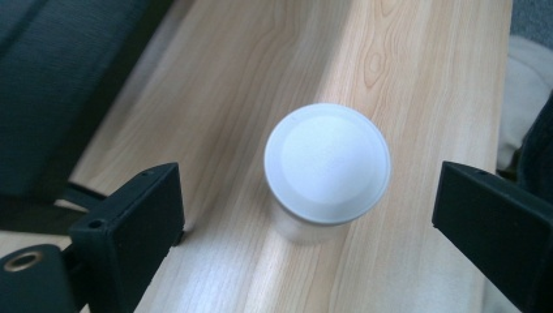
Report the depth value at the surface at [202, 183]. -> around 36.2 centimeters
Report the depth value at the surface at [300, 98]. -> around 39.7 centimeters
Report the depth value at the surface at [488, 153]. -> around 36.7 centimeters
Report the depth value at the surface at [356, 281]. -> around 32.2 centimeters
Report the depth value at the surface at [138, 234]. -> around 6.9 centimeters
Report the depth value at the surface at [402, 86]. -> around 40.0 centimeters
